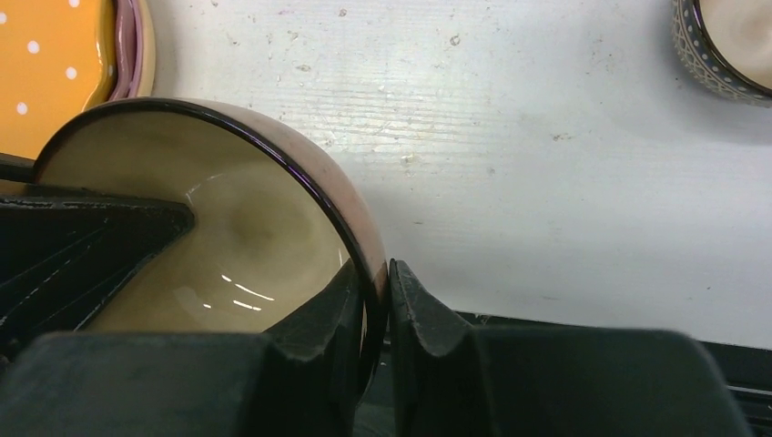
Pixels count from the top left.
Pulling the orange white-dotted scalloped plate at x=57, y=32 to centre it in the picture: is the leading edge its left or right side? right
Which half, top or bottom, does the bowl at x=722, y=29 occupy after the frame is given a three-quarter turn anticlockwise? bottom
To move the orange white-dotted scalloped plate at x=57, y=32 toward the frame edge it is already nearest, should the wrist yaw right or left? right
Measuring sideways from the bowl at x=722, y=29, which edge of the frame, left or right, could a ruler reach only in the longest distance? left
